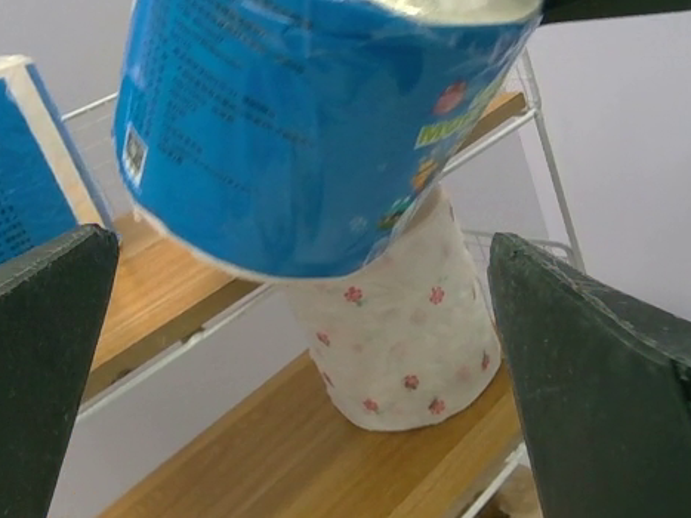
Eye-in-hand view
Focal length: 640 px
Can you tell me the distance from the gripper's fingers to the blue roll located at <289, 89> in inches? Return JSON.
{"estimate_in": 1.4}

